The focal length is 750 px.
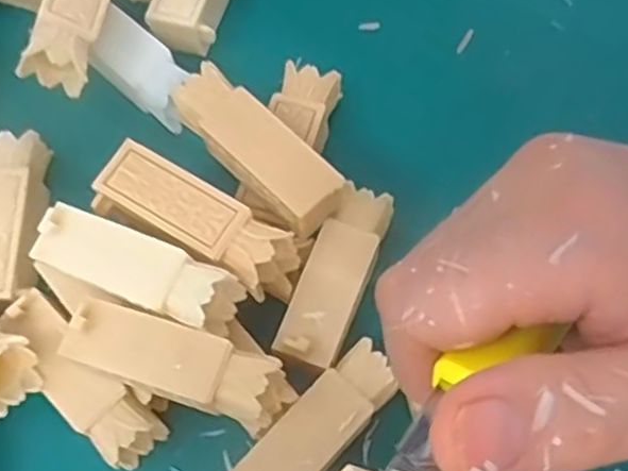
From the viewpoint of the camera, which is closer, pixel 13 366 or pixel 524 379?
pixel 524 379

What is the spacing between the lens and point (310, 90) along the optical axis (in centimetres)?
26.7

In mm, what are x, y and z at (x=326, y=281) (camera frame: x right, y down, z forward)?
(4, 15, 241)

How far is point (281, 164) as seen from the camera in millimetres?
235

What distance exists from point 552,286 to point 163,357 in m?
0.12

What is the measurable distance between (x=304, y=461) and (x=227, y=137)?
102 mm

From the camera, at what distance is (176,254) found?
0.22 meters

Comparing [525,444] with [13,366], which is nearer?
[525,444]

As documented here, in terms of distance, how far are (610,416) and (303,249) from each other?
13.3 cm

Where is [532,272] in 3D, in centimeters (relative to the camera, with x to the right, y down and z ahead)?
(4.1, 0.7, 14.0)

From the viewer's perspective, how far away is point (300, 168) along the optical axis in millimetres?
235

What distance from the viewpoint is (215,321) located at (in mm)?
227

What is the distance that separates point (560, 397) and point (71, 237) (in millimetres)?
154

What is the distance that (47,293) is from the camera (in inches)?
9.58

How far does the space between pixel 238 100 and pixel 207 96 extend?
0.40 inches

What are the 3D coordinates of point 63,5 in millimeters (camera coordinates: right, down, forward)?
(-83, -75, 257)

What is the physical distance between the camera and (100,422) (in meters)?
0.23

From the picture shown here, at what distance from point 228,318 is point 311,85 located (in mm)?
91

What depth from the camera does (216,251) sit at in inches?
8.90

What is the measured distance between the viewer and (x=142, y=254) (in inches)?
8.69
